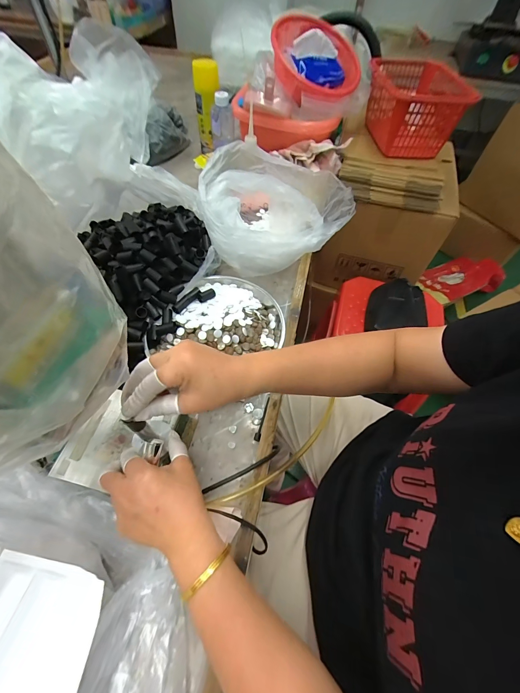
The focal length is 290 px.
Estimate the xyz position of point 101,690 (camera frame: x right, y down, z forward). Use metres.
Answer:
(-0.153, 0.333, 0.282)

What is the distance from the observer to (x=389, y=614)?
217 millimetres

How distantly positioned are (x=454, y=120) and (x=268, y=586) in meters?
1.001

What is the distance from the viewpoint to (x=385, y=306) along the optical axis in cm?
74.7

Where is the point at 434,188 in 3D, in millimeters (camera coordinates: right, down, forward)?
(418, -377, 699)

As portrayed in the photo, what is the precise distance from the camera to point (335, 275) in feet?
3.243

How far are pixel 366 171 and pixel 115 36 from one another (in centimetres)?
67.9

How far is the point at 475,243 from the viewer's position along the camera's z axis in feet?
4.539

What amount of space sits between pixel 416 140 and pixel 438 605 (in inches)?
34.46

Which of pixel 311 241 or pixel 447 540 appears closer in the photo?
pixel 447 540

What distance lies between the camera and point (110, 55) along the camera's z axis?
2.324 feet

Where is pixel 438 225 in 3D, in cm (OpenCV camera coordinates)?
(46.2, -31.5, 75.7)

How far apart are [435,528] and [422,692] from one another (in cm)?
9.2

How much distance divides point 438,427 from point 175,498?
25.4cm

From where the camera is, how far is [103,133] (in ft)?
1.285

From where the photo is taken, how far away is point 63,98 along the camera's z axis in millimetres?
321

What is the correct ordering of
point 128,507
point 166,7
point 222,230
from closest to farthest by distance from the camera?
1. point 128,507
2. point 222,230
3. point 166,7

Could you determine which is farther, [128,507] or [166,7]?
[166,7]

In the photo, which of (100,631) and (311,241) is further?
(311,241)

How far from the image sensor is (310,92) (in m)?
0.658

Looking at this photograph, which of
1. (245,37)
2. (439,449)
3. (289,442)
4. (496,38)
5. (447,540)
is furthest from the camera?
(496,38)

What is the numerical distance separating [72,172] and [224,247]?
247mm

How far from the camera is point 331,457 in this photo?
19.84 inches
